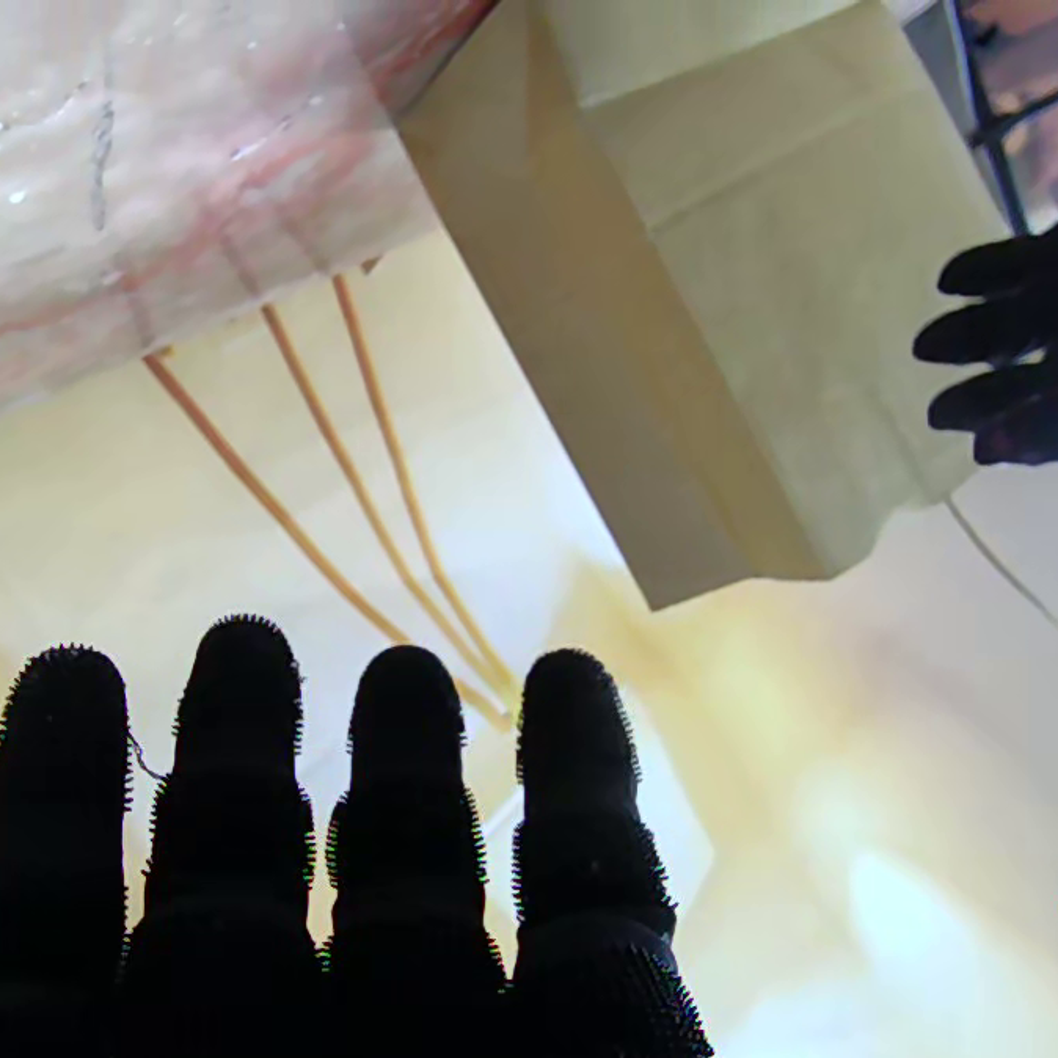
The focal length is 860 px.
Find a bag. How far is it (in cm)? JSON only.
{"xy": [752, 314], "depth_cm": 35.1}
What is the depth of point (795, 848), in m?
0.803
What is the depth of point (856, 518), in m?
0.361
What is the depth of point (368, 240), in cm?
58.1
